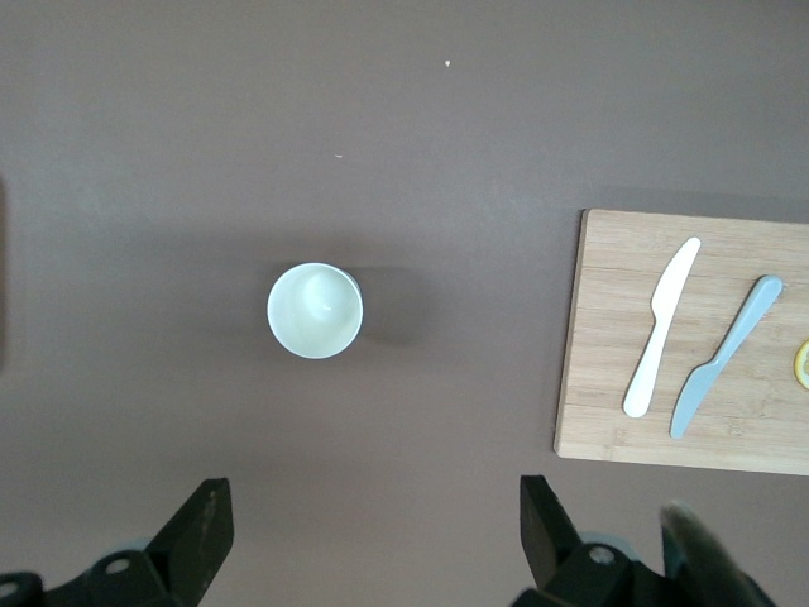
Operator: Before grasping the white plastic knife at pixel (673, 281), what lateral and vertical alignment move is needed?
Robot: Correction is 0.254 m to the right and 0.049 m up.
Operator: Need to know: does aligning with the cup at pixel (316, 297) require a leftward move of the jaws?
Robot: yes
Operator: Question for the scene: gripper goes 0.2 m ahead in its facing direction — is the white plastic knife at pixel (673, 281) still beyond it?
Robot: yes
